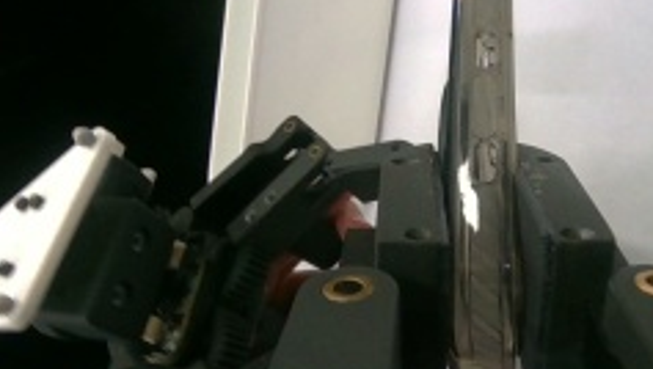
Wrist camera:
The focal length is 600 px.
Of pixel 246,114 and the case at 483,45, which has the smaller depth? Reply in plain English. That would be the case at 483,45.
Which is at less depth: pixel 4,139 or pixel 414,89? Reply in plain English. pixel 414,89
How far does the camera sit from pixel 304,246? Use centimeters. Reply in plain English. 22.2cm from the camera.
